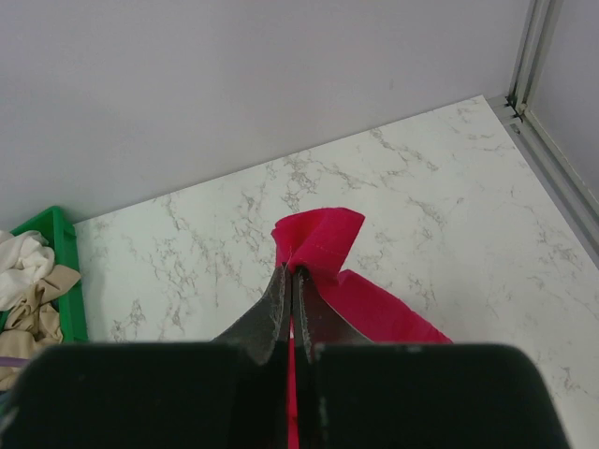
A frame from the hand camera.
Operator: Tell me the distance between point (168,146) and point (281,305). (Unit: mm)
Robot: 608
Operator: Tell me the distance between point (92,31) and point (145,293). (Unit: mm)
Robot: 403
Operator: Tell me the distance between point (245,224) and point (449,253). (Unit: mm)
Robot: 334
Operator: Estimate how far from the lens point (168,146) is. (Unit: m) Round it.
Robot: 0.64
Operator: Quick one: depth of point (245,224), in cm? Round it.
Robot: 64
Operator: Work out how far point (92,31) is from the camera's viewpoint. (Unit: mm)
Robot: 471
